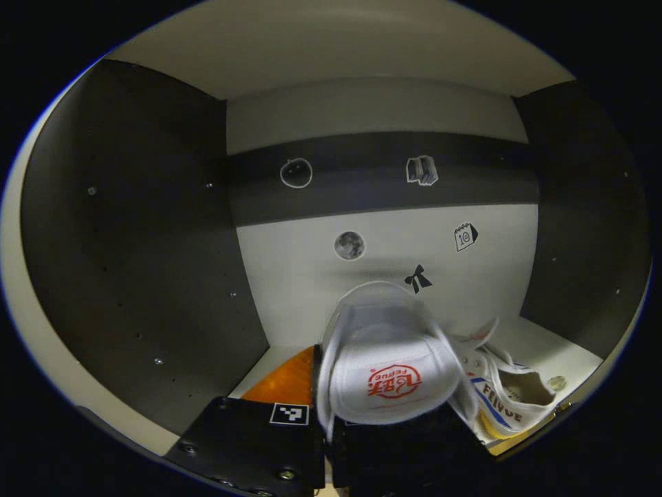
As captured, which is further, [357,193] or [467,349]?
[357,193]

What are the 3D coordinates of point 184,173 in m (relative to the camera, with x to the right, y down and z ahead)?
(-0.148, -0.086, 0.175)

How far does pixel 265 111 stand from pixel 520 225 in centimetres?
41.0

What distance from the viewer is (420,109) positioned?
0.21 meters

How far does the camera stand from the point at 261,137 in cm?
24.1

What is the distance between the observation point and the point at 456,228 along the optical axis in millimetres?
253

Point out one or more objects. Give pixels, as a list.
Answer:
- white shelf [556,345]
- grey-and-white shoe cabinet [136,276]
- red logo [385,376]

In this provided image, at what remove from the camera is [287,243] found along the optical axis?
0.906 ft

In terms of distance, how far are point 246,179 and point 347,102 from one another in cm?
17.3

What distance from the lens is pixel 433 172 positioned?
0.24 m

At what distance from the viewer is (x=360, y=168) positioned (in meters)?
0.24

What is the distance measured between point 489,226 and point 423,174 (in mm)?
128

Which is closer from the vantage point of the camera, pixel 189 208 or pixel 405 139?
pixel 189 208

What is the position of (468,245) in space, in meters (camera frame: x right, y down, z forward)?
(0.186, -0.005, 0.257)

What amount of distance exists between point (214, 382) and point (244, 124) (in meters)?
0.36

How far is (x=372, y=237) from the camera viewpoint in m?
0.27

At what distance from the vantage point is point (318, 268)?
28.2 cm

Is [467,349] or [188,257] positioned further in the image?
[188,257]
